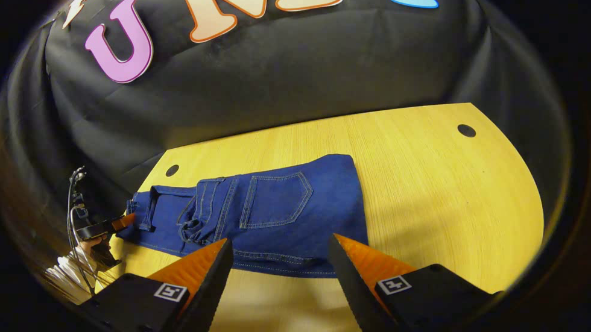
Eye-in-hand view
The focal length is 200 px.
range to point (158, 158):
67.6 centimetres
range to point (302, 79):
43.7 centimetres
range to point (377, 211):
31.0 centimetres
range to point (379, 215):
30.2 centimetres
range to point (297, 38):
34.9 centimetres
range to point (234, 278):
27.2 centimetres
